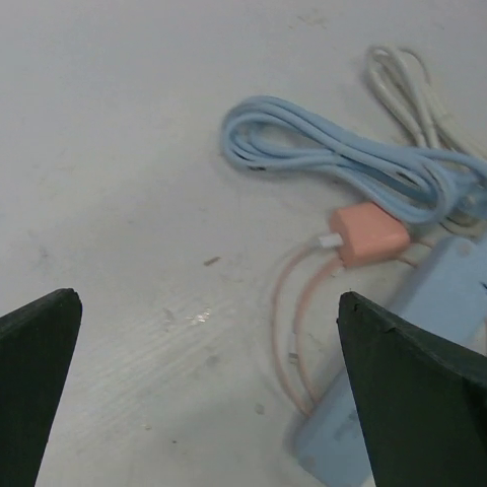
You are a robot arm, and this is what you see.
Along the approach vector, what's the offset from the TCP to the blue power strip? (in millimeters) 64 mm
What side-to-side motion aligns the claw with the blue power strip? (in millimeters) right: 141 mm
